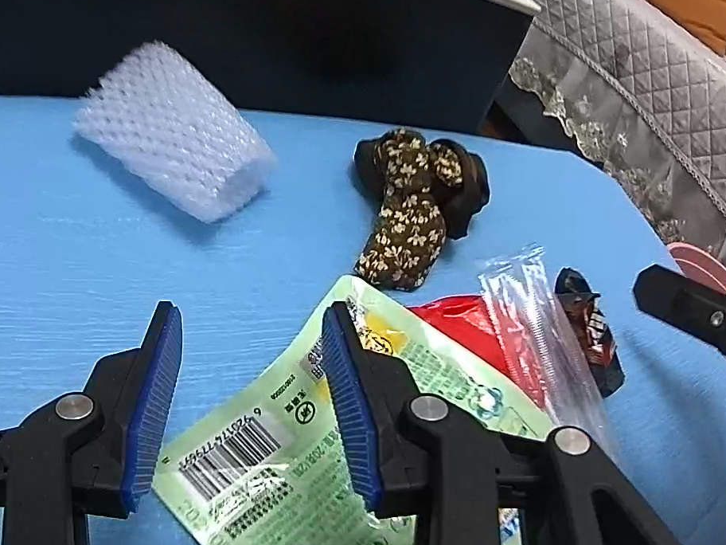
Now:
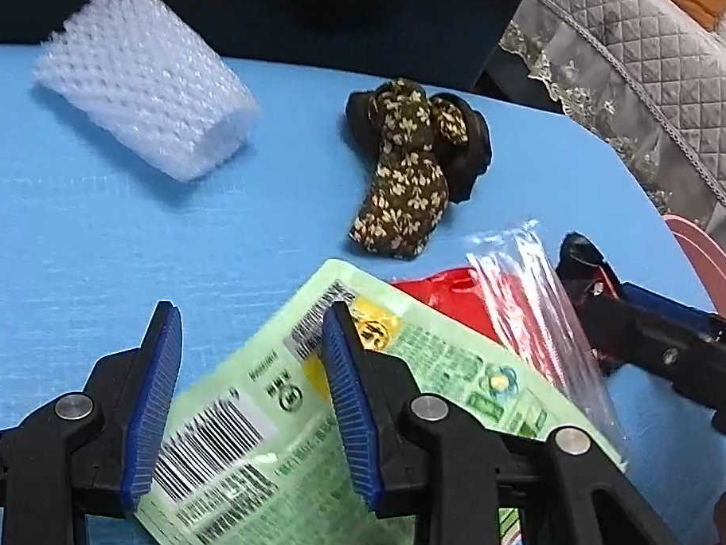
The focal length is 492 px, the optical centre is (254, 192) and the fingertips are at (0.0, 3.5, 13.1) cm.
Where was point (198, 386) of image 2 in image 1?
[225, 405]
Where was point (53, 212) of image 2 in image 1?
[92, 248]
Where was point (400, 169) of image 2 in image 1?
[401, 210]
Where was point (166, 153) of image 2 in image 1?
[193, 198]
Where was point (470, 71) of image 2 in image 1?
[474, 114]
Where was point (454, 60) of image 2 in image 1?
[459, 105]
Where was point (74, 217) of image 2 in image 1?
[107, 252]
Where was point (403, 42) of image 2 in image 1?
[410, 91]
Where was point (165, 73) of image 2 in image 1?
[191, 128]
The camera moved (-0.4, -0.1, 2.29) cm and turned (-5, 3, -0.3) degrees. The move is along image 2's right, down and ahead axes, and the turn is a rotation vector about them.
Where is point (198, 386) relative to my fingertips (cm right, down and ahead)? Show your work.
Match in image 1: (225, 405)
Lens distortion: too large to triangulate
Depth: about 11.8 cm
Right of the camera: about -1.4 cm
Down from the camera: about 4.9 cm
From the fingertips = (right, down, depth) - fingertips = (-1.4, 4.9, 11.8) - (0.0, 3.5, 13.1) = (-1.4, 1.4, -1.3) cm
Would the fingertips close on that exact spot? maybe
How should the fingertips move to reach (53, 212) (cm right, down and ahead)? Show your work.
Match in image 1: (92, 248)
Lens distortion: too large to triangulate
Depth: about 15.4 cm
Right of the camera: about -6.7 cm
Down from the camera: about 0.7 cm
From the fingertips = (right, down, depth) - fingertips = (-6.7, 0.7, 15.4) - (0.0, 3.5, 13.1) = (-6.7, -2.8, 2.3) cm
Would the fingertips close on that exact spot? no
